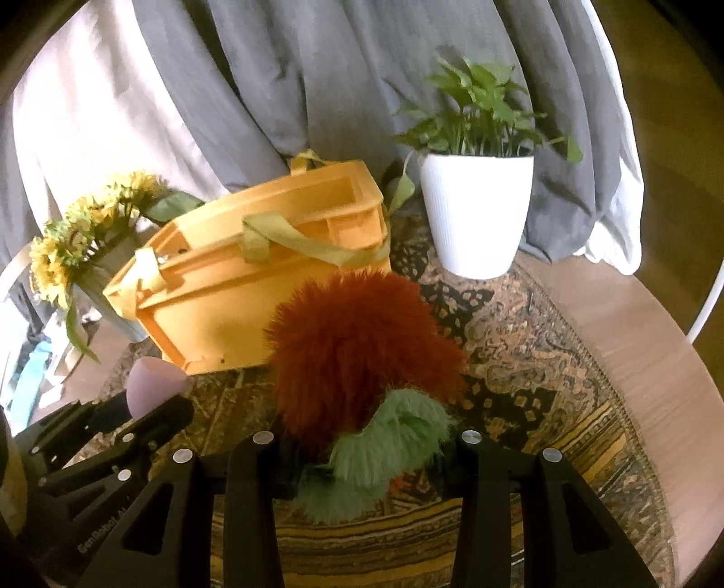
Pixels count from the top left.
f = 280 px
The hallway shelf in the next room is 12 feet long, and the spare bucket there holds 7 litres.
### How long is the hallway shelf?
12 feet

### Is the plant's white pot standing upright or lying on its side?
The white pot is standing upright.

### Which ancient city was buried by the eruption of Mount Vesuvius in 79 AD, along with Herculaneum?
Pompeii

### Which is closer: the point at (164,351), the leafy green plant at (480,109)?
The leafy green plant at (480,109)

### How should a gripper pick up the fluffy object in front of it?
Close gently around its fluffy body so that it is held without being crushed.

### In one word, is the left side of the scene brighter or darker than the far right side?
Brighter

